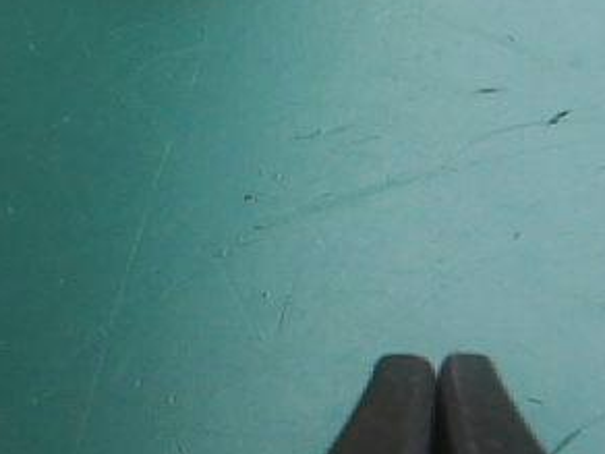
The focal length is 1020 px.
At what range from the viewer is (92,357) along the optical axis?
0.250 metres

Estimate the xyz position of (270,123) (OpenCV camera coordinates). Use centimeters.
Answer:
(-0.8, -2.6, 25.6)

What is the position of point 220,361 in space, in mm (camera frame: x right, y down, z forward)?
(-19, 31, 246)

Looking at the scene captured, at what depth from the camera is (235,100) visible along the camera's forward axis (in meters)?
0.259

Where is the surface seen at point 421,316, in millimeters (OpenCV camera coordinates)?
(28, 21, 242)

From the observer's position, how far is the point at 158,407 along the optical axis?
0.805 feet

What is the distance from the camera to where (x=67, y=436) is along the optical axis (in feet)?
0.810

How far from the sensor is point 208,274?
25.0cm

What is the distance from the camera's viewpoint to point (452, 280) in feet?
0.797

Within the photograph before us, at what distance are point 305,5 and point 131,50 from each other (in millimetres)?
45

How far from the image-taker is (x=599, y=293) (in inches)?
9.36

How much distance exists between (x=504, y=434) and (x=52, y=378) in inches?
6.72

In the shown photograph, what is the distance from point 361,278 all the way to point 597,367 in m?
0.059

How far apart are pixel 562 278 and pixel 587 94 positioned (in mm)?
47

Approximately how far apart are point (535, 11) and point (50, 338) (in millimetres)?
143

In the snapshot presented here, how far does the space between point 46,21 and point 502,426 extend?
0.203 m

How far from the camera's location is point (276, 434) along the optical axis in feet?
0.791

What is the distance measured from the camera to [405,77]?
25.5 centimetres
